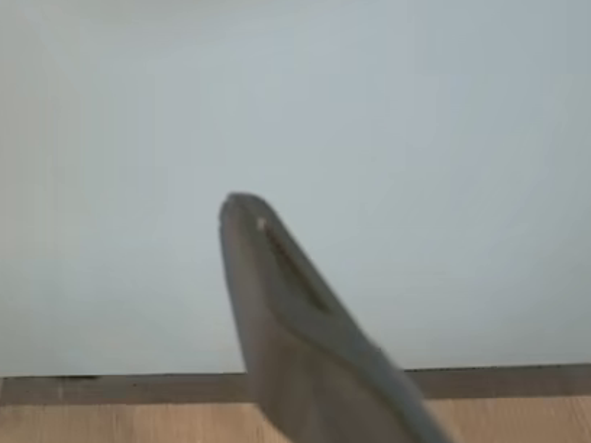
### What distance is the point at [457, 54] from the camera at? Tell me briefly.
Depth: 277 mm.

### the depth at the point at [342, 410]? Tell me briefly.
Approximately 83 mm.

### distance from camera to the point at [478, 245]? Tell me briefly.
371 mm, roughly.

### How far away does the point at [346, 422] sit from the point where this was shot? Tell me briefly.
It's about 82 mm away.

### Give the 3D distance separating the point at [457, 54] and the point at [5, 170]. Tell me briefly.
~183 mm

### camera to the point at [18, 181] distance pls
Tell me briefly.
Close to 296 mm.

